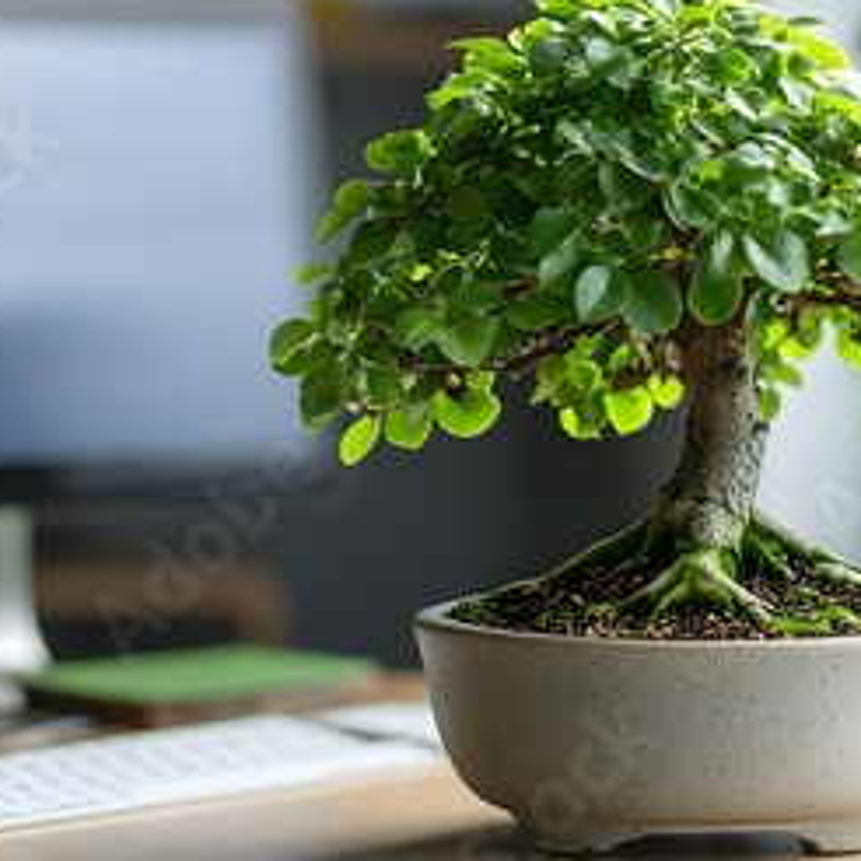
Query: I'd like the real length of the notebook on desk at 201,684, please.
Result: 0.20 m.
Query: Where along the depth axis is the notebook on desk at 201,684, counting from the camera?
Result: 2.35 m.
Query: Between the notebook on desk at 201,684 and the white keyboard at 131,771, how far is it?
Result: 0.24 m.
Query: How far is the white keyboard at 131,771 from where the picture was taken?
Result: 2.11 m.
